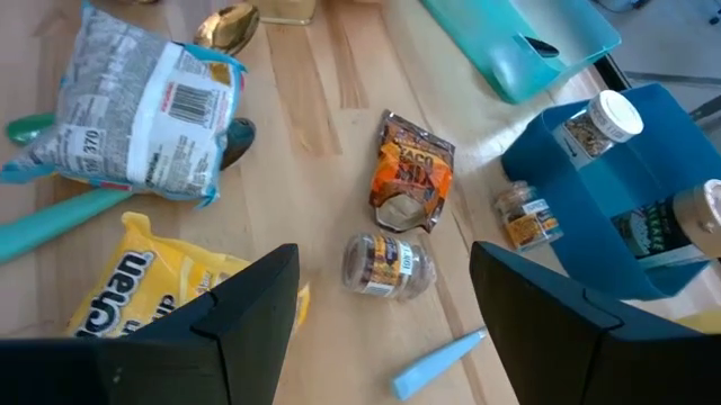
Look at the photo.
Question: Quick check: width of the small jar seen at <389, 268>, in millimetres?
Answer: roughly 39 mm

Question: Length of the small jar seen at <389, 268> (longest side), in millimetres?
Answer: roughly 66 mm

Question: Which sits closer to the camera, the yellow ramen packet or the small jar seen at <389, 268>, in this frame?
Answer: the yellow ramen packet

